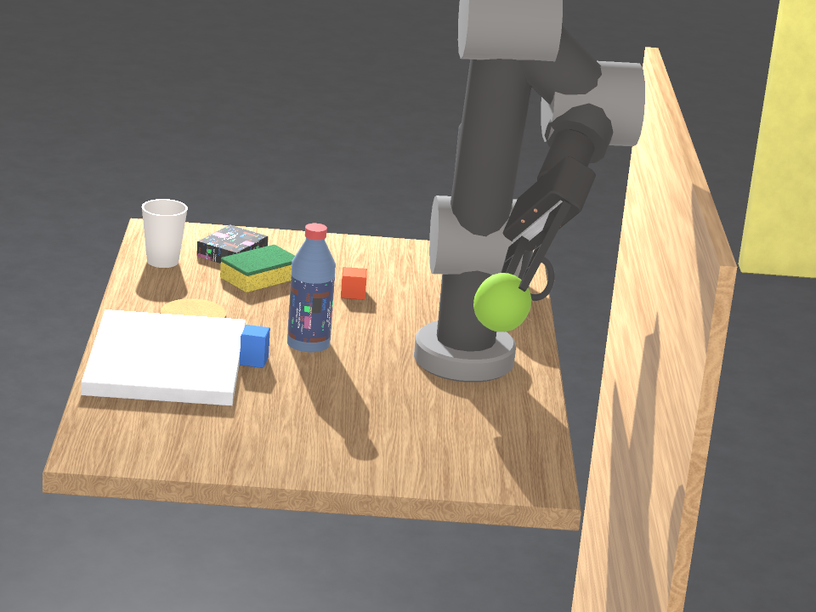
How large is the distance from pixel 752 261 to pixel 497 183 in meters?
2.494

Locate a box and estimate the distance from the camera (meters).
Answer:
(164,358), 2.789 meters

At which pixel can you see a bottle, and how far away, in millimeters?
(311,292), 2852 millimeters

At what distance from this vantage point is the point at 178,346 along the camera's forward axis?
2826 millimetres

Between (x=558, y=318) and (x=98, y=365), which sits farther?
(x=558, y=318)

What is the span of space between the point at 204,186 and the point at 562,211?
2957 millimetres

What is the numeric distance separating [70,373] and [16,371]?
0.113 metres

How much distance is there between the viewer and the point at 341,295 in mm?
3063

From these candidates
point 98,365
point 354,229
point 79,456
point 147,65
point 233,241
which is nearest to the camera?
point 79,456

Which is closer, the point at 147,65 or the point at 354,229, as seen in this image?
the point at 354,229

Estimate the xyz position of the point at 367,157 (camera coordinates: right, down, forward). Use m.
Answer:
(-0.111, -0.409, 5.659)

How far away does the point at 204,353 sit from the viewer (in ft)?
9.231

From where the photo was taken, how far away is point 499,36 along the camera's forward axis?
100.30 inches

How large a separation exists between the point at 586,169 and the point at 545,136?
0.430 ft

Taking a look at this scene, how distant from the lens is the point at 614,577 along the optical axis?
3091 mm

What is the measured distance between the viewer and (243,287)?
3.057 metres

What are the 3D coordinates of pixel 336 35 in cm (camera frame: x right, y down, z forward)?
(-23.4, -88.1, 668.4)

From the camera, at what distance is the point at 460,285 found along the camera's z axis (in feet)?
9.235

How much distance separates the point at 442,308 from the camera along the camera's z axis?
2852 millimetres
